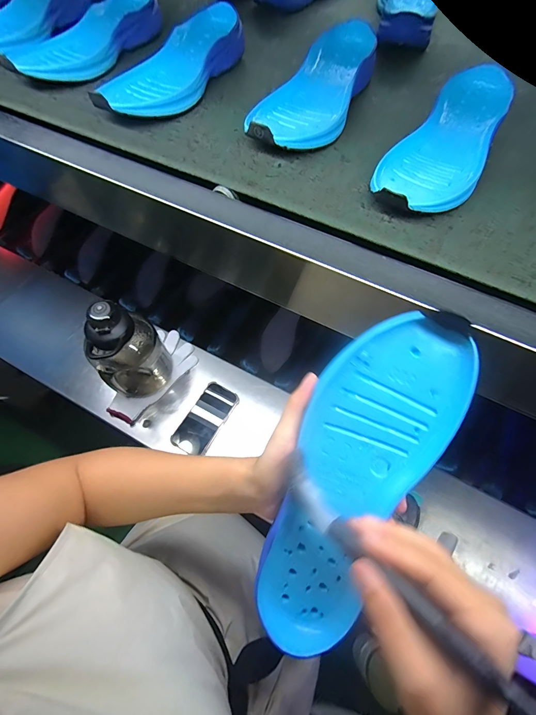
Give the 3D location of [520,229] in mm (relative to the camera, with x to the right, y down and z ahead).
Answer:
(263, -134, 336)

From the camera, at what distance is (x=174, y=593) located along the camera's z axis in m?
0.26

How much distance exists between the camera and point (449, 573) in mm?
177

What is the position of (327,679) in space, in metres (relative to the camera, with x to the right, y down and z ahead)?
(0.104, 0.563, 0.563)

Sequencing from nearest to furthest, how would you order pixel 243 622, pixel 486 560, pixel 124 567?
pixel 124 567, pixel 243 622, pixel 486 560

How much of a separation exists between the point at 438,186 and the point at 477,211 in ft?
0.17

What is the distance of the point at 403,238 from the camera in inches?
13.12

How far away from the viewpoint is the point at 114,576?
0.736 ft

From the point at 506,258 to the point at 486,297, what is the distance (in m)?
0.07

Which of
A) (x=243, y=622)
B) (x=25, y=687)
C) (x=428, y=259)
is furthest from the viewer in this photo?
(x=243, y=622)

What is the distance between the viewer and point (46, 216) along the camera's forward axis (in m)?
0.85

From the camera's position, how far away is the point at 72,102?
1.478 ft

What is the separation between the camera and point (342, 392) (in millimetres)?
241

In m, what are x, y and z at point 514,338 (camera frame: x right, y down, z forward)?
(0.215, -0.016, 0.281)

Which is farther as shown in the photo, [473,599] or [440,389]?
[440,389]

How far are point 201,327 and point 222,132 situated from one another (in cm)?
44.7

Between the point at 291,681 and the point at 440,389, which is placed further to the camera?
the point at 291,681

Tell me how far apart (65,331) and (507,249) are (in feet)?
2.75

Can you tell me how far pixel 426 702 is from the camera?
0.15 m

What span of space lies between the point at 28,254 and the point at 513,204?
1.09m

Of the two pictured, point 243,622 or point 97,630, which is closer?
point 97,630

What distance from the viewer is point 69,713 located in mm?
142

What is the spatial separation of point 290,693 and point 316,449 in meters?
0.32
